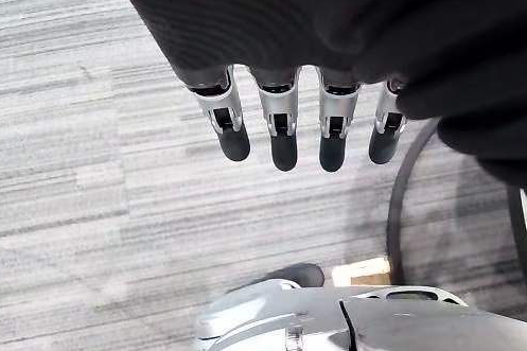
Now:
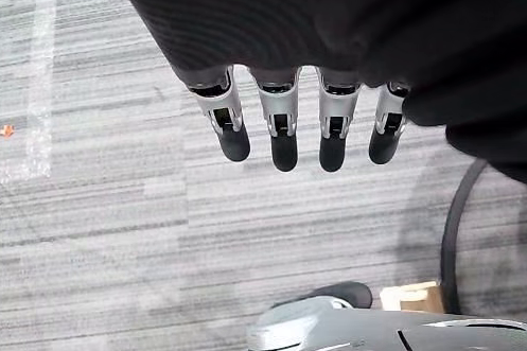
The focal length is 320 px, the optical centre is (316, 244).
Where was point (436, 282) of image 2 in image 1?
[383, 258]
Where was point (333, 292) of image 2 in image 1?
[285, 274]
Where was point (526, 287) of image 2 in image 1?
[464, 257]
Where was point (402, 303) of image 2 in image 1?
[352, 279]
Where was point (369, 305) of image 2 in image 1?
[321, 285]
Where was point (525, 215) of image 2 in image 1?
[462, 190]
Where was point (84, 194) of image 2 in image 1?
[9, 188]
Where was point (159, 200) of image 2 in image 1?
[95, 191]
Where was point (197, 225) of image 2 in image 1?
[140, 215]
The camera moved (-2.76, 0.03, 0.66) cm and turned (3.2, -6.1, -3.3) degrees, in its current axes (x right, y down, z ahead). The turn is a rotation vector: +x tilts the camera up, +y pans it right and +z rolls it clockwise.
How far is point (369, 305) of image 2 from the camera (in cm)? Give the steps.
In image 1: (321, 285)
Lens distortion: small
Corrected for the turn = (321, 285) rotated by (-3.2, 6.1, 3.3) degrees = (353, 305)
Disparity in x = 353 - 369 = -16 px
Pixels from centre = 353 - 316 = 37 px
Depth = (focal length × move right - pixels from centre × move ahead) / disparity = (320 × (-2.76) - 37 × 0.66) / (-16) = (-883.2 - 24.42) / (-16) = -907.62 / (-16) = 56.7 cm
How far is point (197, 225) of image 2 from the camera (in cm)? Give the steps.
In image 1: (140, 215)
Lens distortion: small
Corrected for the turn = (140, 215) rotated by (-3.2, 6.1, 3.3) degrees = (184, 225)
Disparity in x = 184 - 197 = -13 px
Pixels from centre = 184 - 316 = -132 px
Depth = (focal length × move right - pixels from centre × move ahead) / disparity = (320 × (-2.76) - (-132) × 0.66) / (-13) = (-883.2 - (-87.12)) / (-13) = -796.08 / (-13) = 61.2 cm
